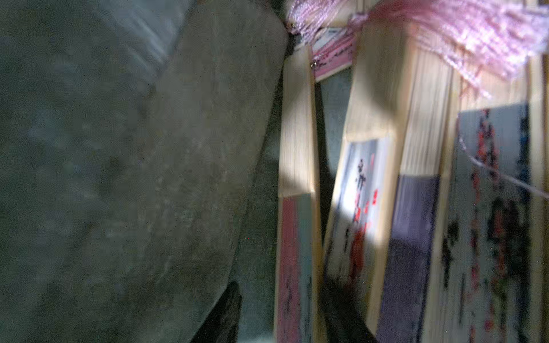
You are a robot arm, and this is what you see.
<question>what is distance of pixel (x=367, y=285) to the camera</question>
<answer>7.8 cm</answer>
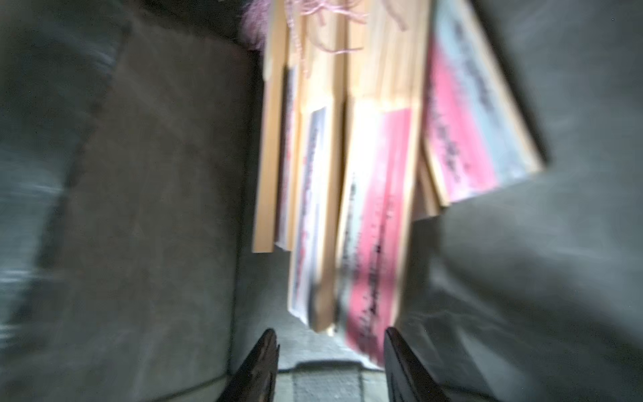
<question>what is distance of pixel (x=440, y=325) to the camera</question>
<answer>9.9 cm</answer>
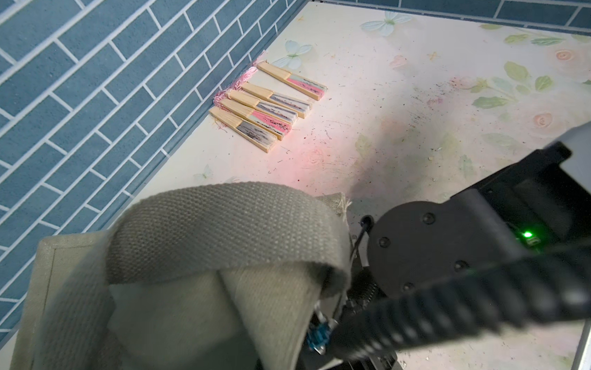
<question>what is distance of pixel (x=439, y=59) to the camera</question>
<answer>52.6 cm</answer>
